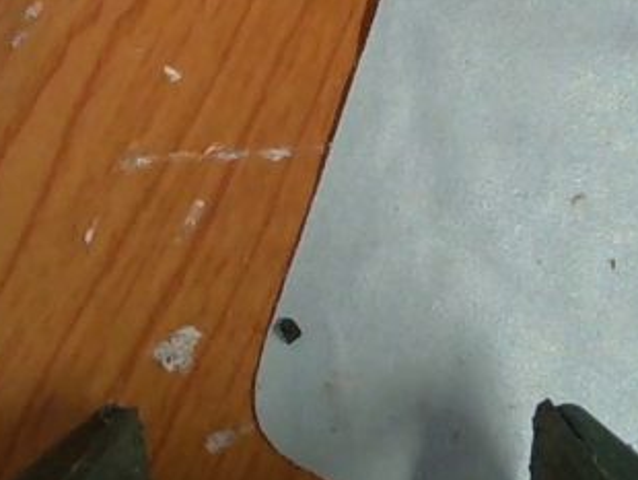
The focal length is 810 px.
<question>Looking at this photo, what's the depth of the spot at 280,64?
(1) 3 centimeters
(2) 5 centimeters
(3) 7 centimeters
(4) 11 centimeters</question>
<answer>4</answer>
<question>Estimate the real-world distance between the spot at 71,165 and the spot at 583,242.
(1) 2 centimeters
(2) 3 centimeters
(3) 7 centimeters
(4) 14 centimeters</question>
<answer>3</answer>
<question>What's the depth to the spot at 278,165?
(1) 19 centimeters
(2) 6 centimeters
(3) 35 centimeters
(4) 11 centimeters</question>
<answer>4</answer>
<question>What is the distance between the camera and the spot at 301,149?
(1) 8 centimeters
(2) 15 centimeters
(3) 5 centimeters
(4) 11 centimeters</question>
<answer>4</answer>
<question>How far does the spot at 287,174 lie from the point of view of this shot?
(1) 11 centimeters
(2) 1 centimeter
(3) 5 centimeters
(4) 3 centimeters</question>
<answer>1</answer>
<question>Less than 30 centimeters between the lens and the spot at 583,242?
(1) No
(2) Yes</question>
<answer>2</answer>
<question>Is it more than 20 centimeters from the camera to the spot at 219,242?
(1) Yes
(2) No</question>
<answer>2</answer>
